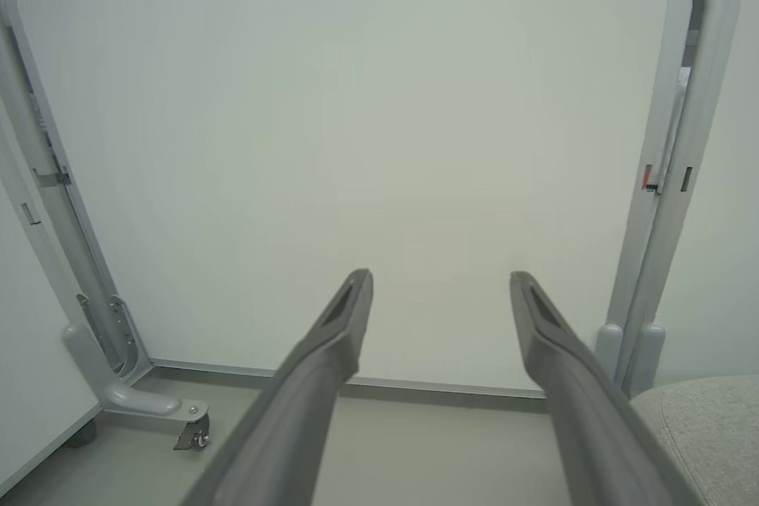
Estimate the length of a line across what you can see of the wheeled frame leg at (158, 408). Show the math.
Real size ≈ 30.0 cm
Edge pixels: (69, 351), (207, 440)
Size in the image = √((207 − 69)² + (440 − 351)²) = 164 px
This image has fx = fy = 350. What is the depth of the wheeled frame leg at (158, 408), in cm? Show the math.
Depth = focal length × real size / size in the image = 350 × 30.0 / 164 = 64.0 cm
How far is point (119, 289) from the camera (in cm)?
72.8
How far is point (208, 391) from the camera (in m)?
0.82
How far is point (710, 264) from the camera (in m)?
0.53
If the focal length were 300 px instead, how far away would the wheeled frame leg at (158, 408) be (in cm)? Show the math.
Depth = focal length × real size / size in the image = 300 × 30.0 / 164 = 54.9 cm
